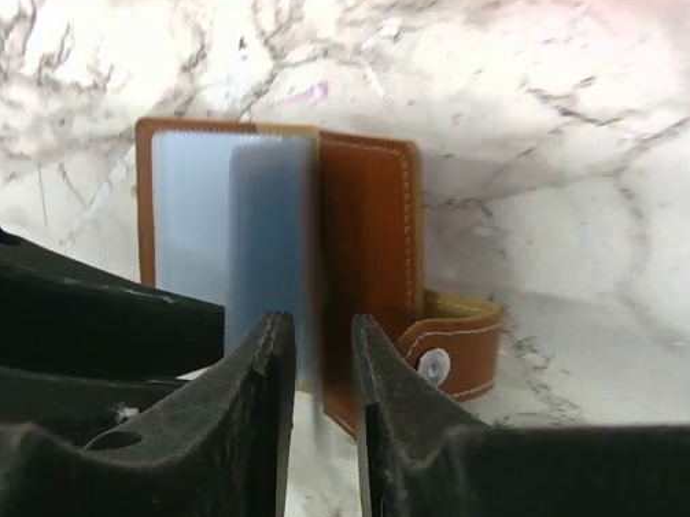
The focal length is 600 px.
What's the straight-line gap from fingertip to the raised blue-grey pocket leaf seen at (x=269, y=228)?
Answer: 4.2cm.
